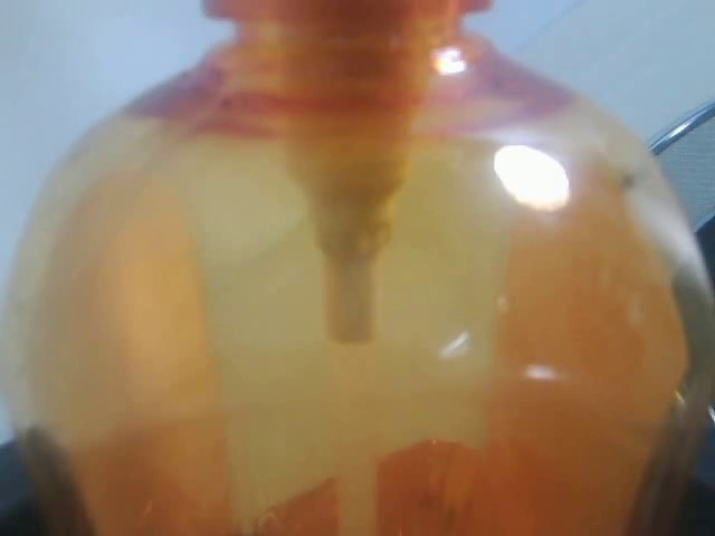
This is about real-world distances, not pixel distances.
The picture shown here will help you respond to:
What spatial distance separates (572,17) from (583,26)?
31mm

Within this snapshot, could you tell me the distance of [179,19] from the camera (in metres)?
0.424

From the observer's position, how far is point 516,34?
0.557 m

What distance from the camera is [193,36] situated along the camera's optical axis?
1.418ft

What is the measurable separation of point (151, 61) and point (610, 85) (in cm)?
35.8

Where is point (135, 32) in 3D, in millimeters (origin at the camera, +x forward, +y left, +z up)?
(415, 164, 157)

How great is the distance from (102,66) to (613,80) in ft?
1.292

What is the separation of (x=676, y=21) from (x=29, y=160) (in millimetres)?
528

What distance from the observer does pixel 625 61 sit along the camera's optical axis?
453mm

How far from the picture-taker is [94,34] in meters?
0.405

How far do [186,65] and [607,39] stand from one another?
367 mm

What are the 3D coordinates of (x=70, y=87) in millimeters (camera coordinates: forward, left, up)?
(411, 210, 115)

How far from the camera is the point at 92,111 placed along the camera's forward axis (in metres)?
0.423

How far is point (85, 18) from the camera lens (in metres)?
0.400

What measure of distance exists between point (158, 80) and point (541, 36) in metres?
0.380

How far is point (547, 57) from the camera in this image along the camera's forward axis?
1.734 feet

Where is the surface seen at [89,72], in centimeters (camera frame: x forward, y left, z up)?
(41.2, 19.6, 12.7)

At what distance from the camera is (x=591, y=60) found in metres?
0.482
